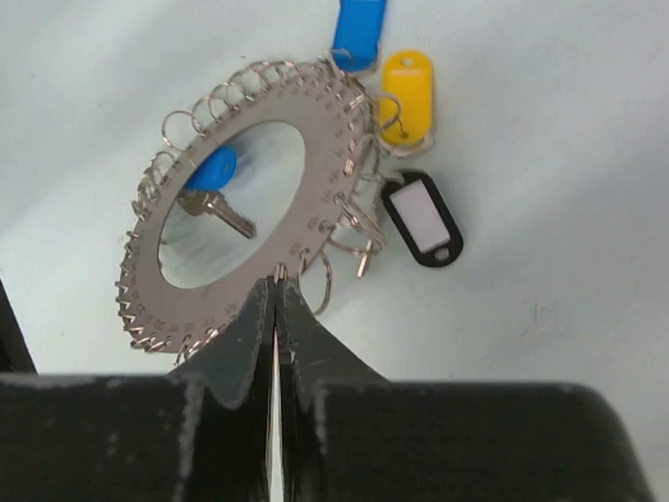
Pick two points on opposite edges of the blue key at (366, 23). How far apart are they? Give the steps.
Physical size ≈ 2.1 cm
Edges: (339, 19), (381, 26)
Size in the image = √((381 − 339)² + (26 − 19)²) = 43 px
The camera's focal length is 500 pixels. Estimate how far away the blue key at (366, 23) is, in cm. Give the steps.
Distance = focal length × physical size ÷ size in the image = 500 × 2.1 ÷ 43 = 24.4 cm
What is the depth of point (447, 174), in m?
0.22
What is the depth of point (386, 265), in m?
0.23
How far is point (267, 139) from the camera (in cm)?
25.8
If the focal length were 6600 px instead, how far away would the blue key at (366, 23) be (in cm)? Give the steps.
Distance = focal length × physical size ÷ size in the image = 6600 × 2.1 ÷ 43 = 322.3 cm
